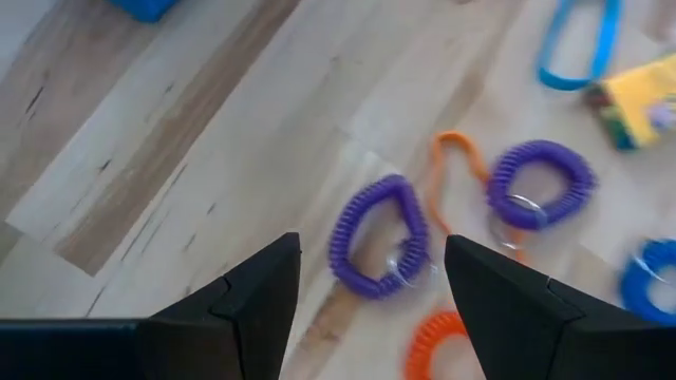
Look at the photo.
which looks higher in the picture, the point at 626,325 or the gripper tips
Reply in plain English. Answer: In the picture, the gripper tips appear higher than the point at 626,325.
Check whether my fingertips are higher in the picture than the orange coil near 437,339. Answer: Yes.
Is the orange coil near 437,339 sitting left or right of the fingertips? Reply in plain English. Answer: To grasp the orange coil near 437,339, the jaws have to slide right.
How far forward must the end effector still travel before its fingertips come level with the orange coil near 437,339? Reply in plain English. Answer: Looking down the gripper's axis, the fingertips are behind the orange coil near 437,339 by 2.4cm.
